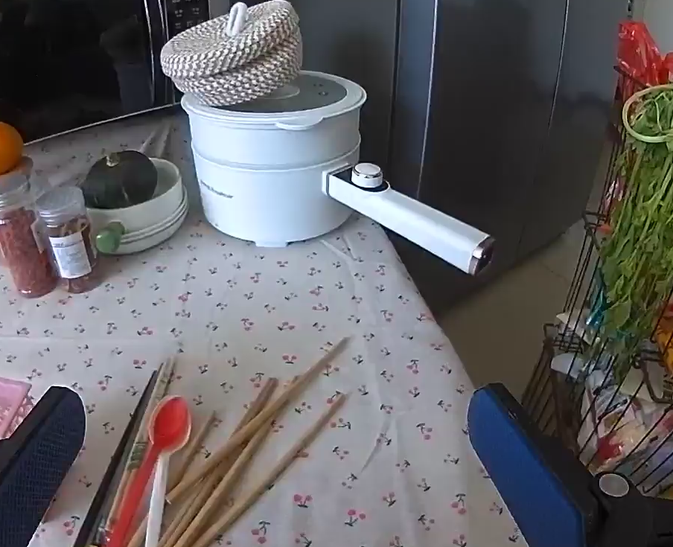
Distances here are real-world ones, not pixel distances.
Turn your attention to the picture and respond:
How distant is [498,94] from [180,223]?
1.765 feet

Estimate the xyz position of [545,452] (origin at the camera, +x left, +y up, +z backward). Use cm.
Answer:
(-4.4, -3.7, -8.3)

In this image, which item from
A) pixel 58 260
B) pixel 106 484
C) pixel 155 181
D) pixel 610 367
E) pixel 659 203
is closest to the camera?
pixel 659 203

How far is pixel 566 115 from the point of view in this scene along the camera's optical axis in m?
0.870

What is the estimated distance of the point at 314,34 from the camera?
0.722 meters

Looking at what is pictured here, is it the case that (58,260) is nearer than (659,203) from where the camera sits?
No

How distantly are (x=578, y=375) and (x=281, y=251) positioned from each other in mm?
412

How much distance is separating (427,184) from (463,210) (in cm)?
13.2

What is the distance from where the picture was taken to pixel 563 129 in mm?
887

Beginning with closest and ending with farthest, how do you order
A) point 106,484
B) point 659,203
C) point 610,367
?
point 659,203
point 106,484
point 610,367

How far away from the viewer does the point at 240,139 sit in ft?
1.594

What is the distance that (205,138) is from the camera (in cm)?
51.4

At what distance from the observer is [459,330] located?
895 mm

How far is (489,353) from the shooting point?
85.3 cm

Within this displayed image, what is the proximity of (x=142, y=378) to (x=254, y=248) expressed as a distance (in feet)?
0.776

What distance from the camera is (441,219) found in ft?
1.488

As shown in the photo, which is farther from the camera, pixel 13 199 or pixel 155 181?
pixel 155 181

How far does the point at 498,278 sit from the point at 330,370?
0.701 metres

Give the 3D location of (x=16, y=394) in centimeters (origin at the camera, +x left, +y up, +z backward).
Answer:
(23.4, -9.3, -27.2)

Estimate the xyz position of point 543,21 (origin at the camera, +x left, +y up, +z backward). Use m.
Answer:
(-0.382, 0.437, -0.666)

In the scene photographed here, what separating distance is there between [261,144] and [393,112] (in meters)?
0.258

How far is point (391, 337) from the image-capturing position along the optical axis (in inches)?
18.65
